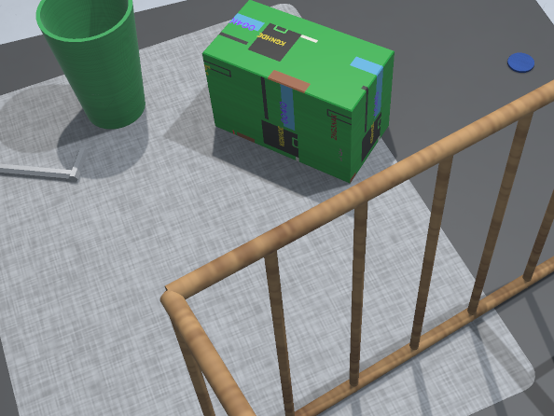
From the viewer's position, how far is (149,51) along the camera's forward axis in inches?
27.40

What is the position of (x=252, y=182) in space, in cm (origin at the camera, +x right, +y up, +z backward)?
(-1.8, 1.9, -60.9)

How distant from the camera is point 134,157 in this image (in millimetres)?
630

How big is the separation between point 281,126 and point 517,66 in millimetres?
206

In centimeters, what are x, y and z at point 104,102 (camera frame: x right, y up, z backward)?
(-12.9, 7.9, -61.7)

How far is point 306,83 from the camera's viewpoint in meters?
0.555

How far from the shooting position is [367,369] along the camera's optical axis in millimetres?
508

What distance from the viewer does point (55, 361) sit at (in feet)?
1.753

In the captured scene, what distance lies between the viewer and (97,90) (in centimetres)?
60.5

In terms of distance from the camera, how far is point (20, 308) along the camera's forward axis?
0.559 metres

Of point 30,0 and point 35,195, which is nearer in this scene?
point 35,195

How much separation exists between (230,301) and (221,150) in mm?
132

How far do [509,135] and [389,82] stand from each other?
0.349 feet

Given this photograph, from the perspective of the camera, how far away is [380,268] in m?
0.561

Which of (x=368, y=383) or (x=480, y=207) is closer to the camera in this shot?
(x=368, y=383)

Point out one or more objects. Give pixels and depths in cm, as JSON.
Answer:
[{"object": "hex key", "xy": [44, 172], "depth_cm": 61.8}, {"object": "coin", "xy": [520, 62], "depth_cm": 66.1}, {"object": "box", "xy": [299, 89], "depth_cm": 55.2}, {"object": "cup", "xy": [100, 57], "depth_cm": 57.6}]

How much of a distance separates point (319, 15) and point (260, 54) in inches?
6.15
